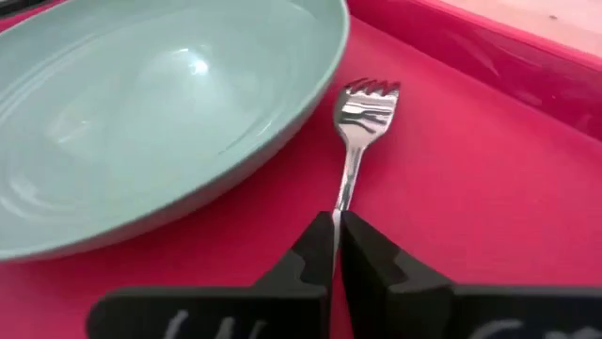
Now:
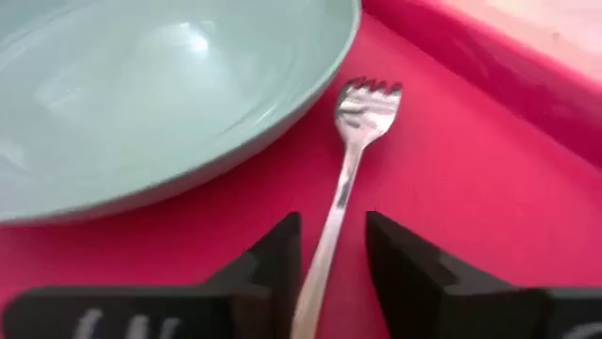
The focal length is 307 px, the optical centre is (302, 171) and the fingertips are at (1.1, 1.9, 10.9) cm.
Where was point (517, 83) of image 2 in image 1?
[521, 70]
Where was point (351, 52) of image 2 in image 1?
[344, 57]
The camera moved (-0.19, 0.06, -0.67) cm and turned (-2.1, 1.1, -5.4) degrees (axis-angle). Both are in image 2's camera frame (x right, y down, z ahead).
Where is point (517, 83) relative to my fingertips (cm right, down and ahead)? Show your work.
Match in image 1: (521, 70)
Lens distortion: small
With the camera's turn undone = (521, 70) rotated by (2.1, -1.1, 5.4) degrees = (524, 80)
Shift in x = 524 - 517 = 7 px, too small to triangulate
Estimated depth ~ 14.5 cm
Right of the camera ~ 10.3 cm
Down from the camera ~ -4.2 cm
From the fingertips = (right, down, depth) - fingertips = (10.3, -4.2, 14.5) - (1.1, 1.9, 10.9) = (9.2, -6.1, 3.6) cm
Is that point where the fingertips would close? no
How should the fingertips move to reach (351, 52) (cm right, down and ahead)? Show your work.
Match in image 1: (344, 57)
Lens distortion: small
With the camera's turn undone = (344, 57) rotated by (2.1, -1.1, 5.4) degrees = (350, 49)
Shift in y = 49 - 52 = -3 px, too small to triangulate
Estimated depth ~ 18.1 cm
Right of the camera = (x - centre x) * depth / focal length = (351 - 302) * 18.1 / 307 = 2.9 cm
Down from the camera = (y - centre y) * depth / focal length = (52 - 171) * 18.1 / 307 = -7.0 cm
From the fingertips = (right, down, depth) - fingertips = (2.9, -7.0, 18.1) - (1.1, 1.9, 10.9) = (1.8, -8.9, 7.2) cm
Is that point where the fingertips would close? no
